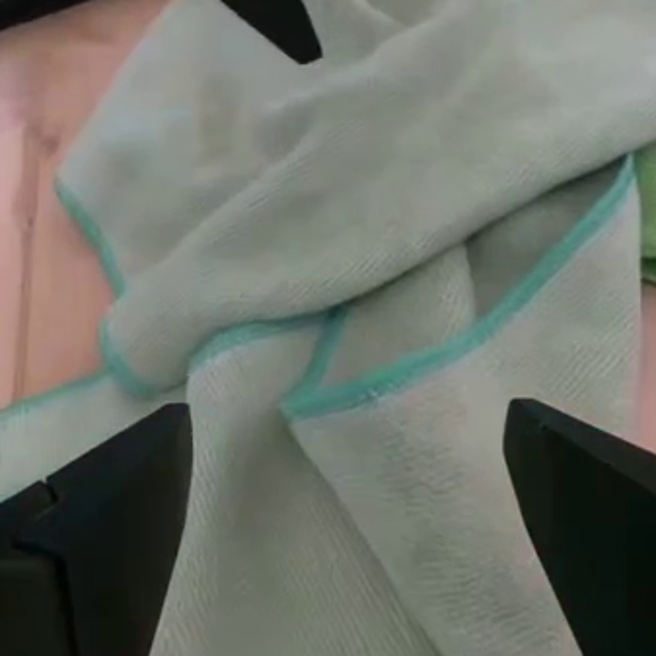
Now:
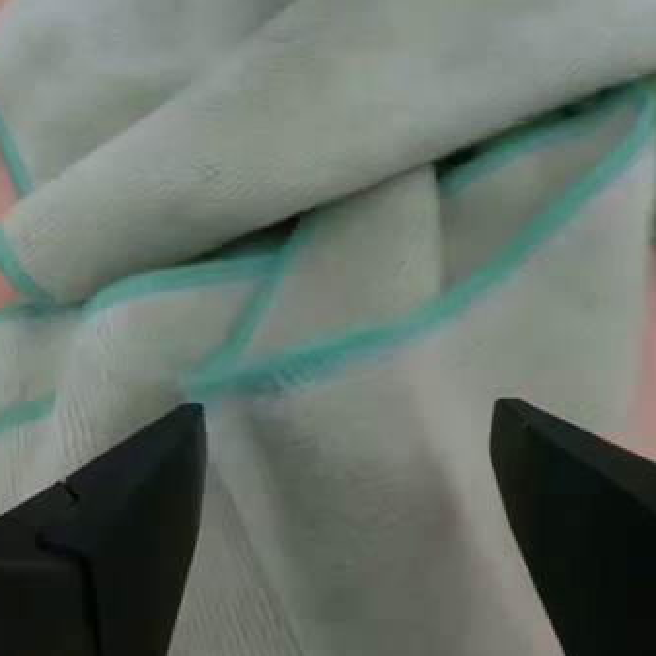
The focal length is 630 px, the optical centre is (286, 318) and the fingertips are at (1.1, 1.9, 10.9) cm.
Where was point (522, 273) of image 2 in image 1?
[537, 299]
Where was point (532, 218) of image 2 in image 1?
[541, 259]
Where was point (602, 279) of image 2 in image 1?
[601, 300]
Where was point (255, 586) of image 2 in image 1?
[354, 560]
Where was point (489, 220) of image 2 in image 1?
[508, 264]
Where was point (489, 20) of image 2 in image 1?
[493, 125]
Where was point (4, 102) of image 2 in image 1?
[99, 213]
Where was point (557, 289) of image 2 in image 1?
[565, 310]
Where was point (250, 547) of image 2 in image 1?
[354, 529]
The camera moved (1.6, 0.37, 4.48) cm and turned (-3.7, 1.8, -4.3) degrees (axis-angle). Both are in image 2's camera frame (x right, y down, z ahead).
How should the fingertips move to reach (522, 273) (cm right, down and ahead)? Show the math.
Match in image 1: (537, 299)
Lens distortion: small
Corrected for the turn = (537, 299) rotated by (3.7, -1.8, 4.3) degrees = (517, 277)
Disparity in x = 517 - 522 = -5 px, too small to triangulate
Depth by eye ≈ 16.0 cm
Right of the camera = (x - centre x) * depth / focal length = (522 - 286) * 16.0 / 630 = 6.0 cm
Down from the camera = (y - centre y) * depth / focal length = (273 - 318) * 16.0 / 630 = -1.1 cm
Offset = (right, down, depth) - fingertips = (6.0, -1.1, 16.0) - (1.1, 1.9, 10.9) = (4.9, -3.0, 5.1) cm
Between the fingers? no
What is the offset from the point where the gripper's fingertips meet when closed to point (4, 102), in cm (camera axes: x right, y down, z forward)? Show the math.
Match in image 1: (99, 213)
Lens distortion: small
Corrected for the turn = (99, 213) rotated by (3.7, -1.8, 4.3) degrees = (85, 155)
Disparity in x = 85 - 4 = 81 px
Pixels from centre = 85 - 286 = -201 px
Depth = (focal length * move right - pixels from centre * move ahead) / disparity = (630 * 1.6 - (-201) * 4.48) / 81 = (1008 - (-900.48)) / 81 = 1908.48 / 81 = 23.6 cm
Right of the camera = (x - centre x) * depth / focal length = (4 - 286) * 23.6 / 630 = -10.6 cm
Down from the camera = (y - centre y) * depth / focal length = (102 - 318) * 23.6 / 630 = -8.1 cm
Offset = (right, down, depth) - fingertips = (-10.6, -8.1, 23.6) - (1.1, 1.9, 10.9) = (-11.7, -10.0, 12.7) cm
Between the fingers? no
